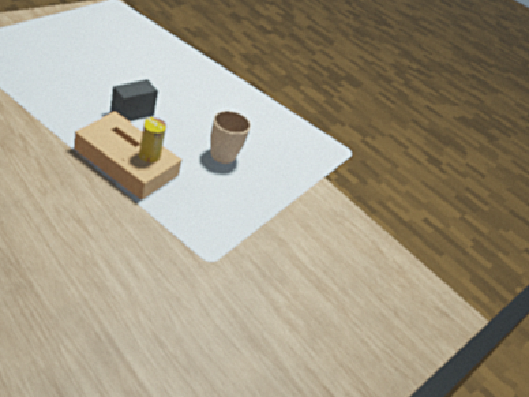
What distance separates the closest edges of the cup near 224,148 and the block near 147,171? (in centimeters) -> 7
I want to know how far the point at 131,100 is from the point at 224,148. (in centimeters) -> 18
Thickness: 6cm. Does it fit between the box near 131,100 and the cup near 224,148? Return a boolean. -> true
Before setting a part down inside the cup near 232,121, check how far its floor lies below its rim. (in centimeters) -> 7
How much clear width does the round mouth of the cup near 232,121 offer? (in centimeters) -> 6
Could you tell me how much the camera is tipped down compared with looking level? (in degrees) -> 42
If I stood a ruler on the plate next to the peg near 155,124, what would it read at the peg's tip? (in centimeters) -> 6
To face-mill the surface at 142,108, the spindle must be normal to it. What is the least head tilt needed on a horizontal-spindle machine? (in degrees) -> 0
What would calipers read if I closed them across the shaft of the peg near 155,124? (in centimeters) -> 3
